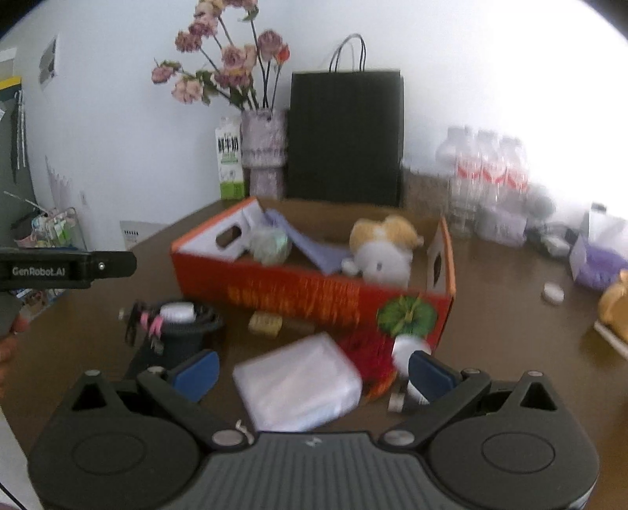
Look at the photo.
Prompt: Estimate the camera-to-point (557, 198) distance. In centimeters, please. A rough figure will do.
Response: approx. 52 centimeters

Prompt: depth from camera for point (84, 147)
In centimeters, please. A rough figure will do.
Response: approx. 103 centimeters

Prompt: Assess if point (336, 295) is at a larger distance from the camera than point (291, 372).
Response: yes

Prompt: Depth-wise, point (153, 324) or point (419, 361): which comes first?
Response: point (419, 361)

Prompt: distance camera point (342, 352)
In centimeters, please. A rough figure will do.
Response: approx. 25 centimeters

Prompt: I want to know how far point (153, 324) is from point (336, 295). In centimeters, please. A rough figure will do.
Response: approx. 18 centimeters

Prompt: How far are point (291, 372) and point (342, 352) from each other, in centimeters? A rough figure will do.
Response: approx. 5 centimeters

